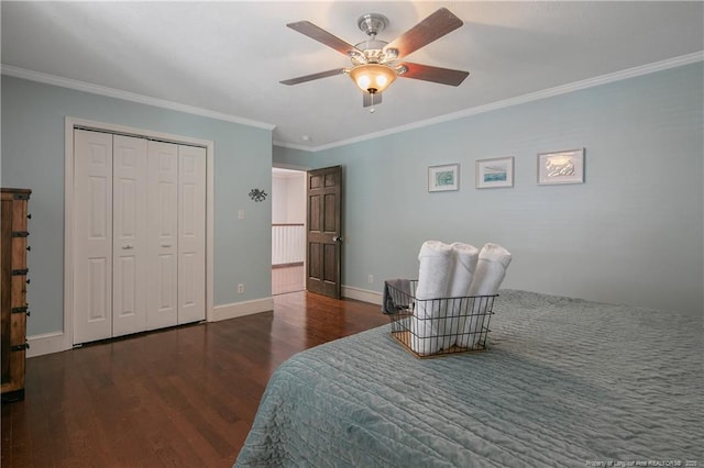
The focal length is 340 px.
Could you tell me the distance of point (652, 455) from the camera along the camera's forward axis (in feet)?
1.99

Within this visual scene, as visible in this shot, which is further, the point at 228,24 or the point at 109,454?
the point at 228,24

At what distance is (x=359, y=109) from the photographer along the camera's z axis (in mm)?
3842

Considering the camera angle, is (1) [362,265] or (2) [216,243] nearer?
(2) [216,243]

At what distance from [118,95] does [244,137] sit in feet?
4.45

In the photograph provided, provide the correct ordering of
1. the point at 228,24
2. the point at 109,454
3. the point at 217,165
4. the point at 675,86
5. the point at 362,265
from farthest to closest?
the point at 362,265 > the point at 217,165 > the point at 675,86 > the point at 228,24 > the point at 109,454

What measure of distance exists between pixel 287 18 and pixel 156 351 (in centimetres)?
300

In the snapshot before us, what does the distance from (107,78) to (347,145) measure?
3.10 m

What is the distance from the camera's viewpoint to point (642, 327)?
137 cm

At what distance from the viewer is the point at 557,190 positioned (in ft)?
10.9

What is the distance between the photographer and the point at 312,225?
5844 millimetres

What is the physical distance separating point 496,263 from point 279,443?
2.87 ft

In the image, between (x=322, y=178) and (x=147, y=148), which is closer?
(x=147, y=148)

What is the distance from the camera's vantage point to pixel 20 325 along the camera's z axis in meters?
2.23

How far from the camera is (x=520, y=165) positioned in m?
3.56

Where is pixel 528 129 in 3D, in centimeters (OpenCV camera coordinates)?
(181, -108, 348)

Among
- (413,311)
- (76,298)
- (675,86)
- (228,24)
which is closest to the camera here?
(413,311)

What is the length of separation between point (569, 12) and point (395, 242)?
312 centimetres

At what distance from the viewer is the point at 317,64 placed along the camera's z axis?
275 centimetres

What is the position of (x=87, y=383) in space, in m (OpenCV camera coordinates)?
(-1.96, 1.11, 2.52)

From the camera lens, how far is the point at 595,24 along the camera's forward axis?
7.25 ft

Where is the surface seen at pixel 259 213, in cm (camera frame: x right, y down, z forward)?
(-123, -27, 449)

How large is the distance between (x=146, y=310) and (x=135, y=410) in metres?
1.71
